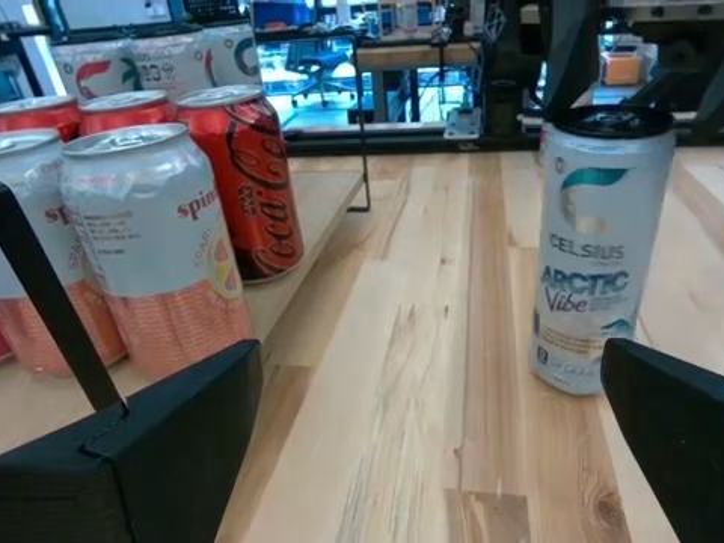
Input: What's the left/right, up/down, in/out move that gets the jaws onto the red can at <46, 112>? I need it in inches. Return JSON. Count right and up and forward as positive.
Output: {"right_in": -8.8, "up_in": 2.0, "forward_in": 8.7}
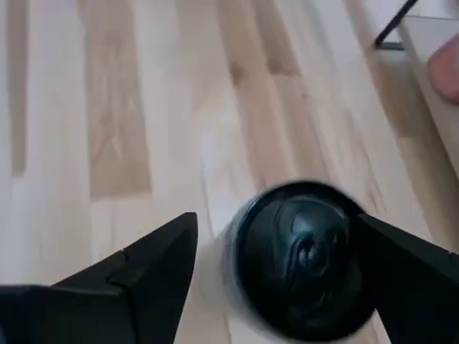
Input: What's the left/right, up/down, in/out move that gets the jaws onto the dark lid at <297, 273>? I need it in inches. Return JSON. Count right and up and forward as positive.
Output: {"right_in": 0.2, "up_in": -0.3, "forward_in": -0.6}
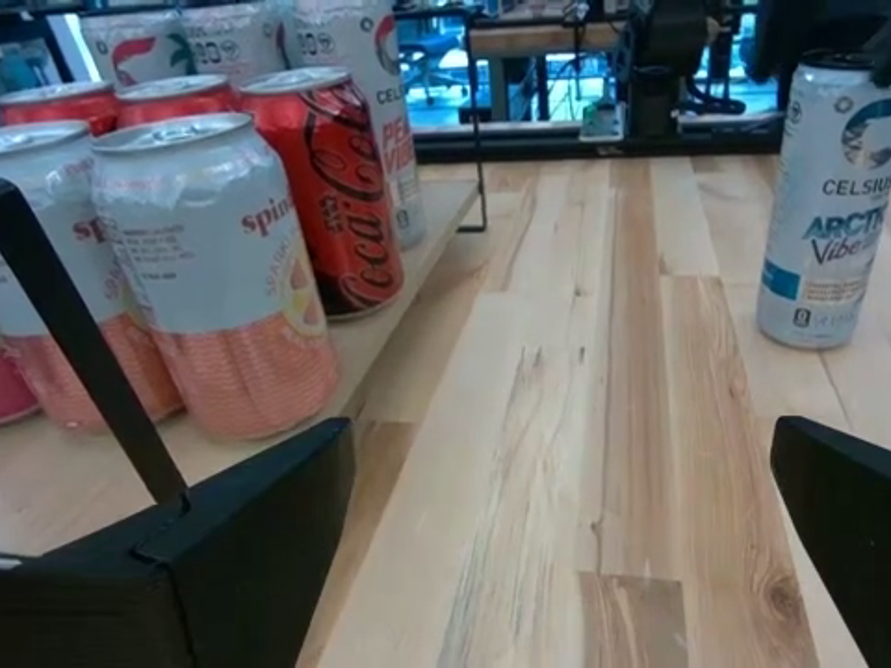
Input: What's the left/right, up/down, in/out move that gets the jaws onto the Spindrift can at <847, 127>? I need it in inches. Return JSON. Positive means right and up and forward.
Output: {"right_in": 6.1, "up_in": 2.2, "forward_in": 8.4}
